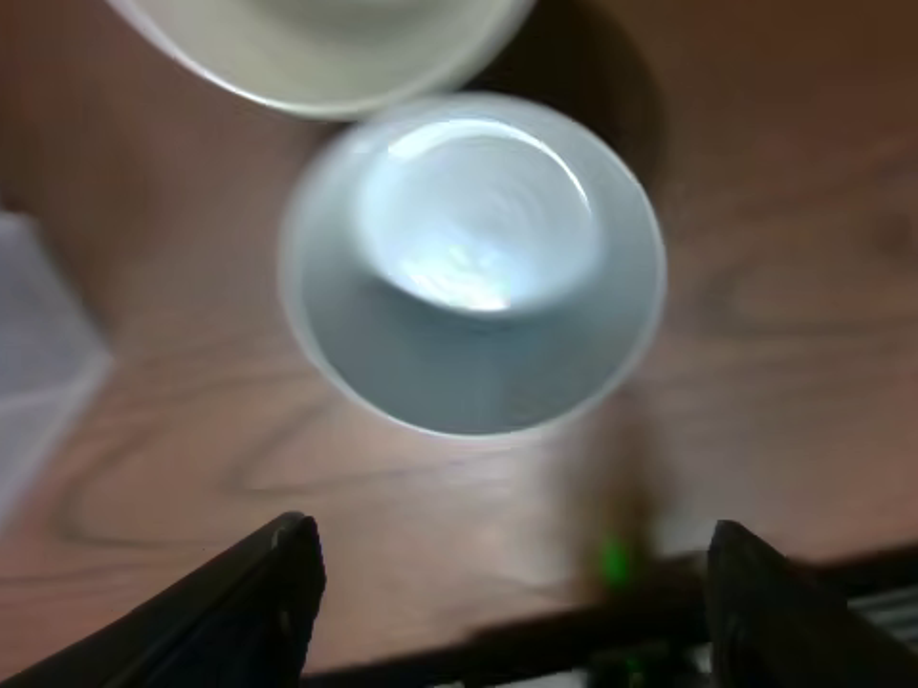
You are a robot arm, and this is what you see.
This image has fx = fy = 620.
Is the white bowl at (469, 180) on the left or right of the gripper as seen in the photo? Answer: left
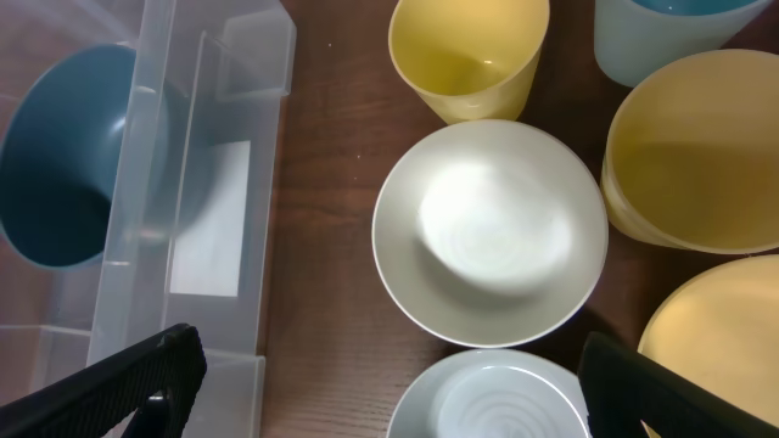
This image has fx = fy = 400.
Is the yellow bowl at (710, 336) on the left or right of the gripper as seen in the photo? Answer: right
